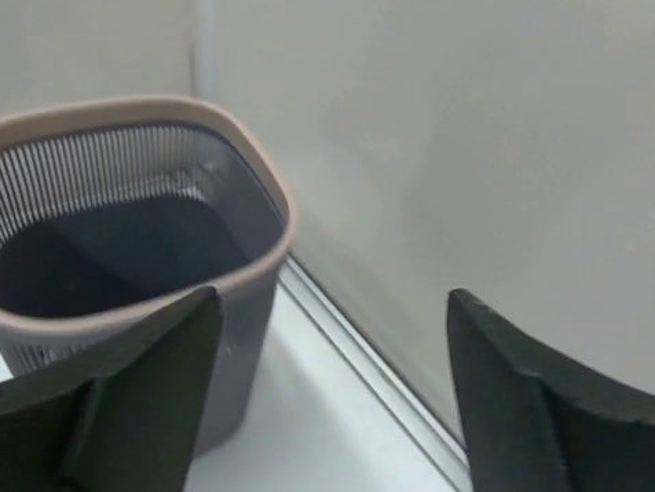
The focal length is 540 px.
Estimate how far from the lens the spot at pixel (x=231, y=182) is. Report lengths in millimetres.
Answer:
534 mm
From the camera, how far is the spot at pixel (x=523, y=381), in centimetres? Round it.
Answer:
8 cm
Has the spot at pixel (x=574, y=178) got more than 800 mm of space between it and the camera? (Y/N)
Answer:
N
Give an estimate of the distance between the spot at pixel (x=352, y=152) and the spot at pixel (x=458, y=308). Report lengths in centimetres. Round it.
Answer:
52 cm
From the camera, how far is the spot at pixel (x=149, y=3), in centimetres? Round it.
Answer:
76 cm
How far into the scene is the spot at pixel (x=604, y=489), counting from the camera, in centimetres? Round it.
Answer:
6 cm
